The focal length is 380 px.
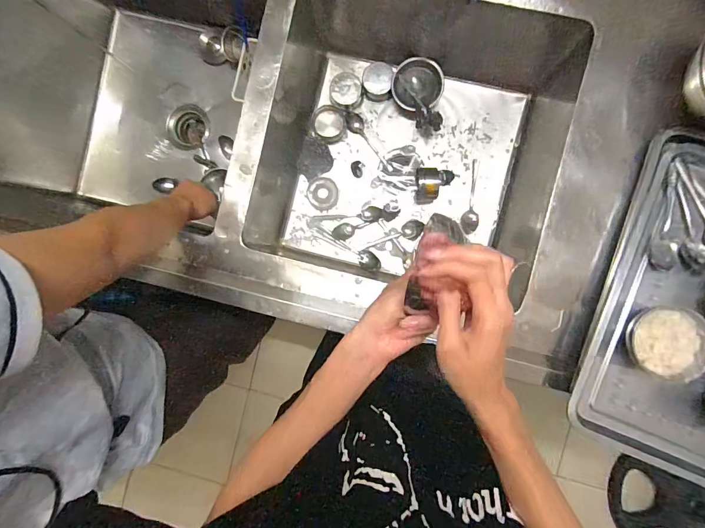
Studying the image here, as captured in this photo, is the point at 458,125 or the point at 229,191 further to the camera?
the point at 458,125

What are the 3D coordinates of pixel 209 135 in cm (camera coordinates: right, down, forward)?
(-37.4, -33.6, 99.5)

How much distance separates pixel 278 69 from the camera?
0.670 metres

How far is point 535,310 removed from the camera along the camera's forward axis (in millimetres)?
649

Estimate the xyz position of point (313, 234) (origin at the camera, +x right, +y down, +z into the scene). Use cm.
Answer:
(-9.8, -7.3, 95.6)

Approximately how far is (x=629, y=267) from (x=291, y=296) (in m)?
0.554

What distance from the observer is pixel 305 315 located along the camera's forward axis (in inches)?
26.90

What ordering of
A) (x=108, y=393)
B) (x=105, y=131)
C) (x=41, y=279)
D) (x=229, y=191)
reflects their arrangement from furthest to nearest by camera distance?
1. (x=105, y=131)
2. (x=229, y=191)
3. (x=108, y=393)
4. (x=41, y=279)

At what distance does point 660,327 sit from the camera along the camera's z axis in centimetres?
56.0

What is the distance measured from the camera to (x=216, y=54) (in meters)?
0.942

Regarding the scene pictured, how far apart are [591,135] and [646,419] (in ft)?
1.513

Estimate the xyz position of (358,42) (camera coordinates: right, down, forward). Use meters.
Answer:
(0.014, -0.552, 0.949)

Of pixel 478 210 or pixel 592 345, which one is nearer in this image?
pixel 592 345

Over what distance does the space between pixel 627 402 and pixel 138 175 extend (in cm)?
111.1

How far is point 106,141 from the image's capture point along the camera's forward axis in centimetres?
101.4

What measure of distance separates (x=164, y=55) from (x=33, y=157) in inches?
15.77

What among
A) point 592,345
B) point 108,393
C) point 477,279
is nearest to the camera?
point 477,279

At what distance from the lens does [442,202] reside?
92.5 cm

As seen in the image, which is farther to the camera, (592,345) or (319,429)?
(592,345)

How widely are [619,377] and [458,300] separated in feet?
1.487

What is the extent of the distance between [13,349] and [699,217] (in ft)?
2.891

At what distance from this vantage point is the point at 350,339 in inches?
16.14

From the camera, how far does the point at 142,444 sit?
0.541 meters
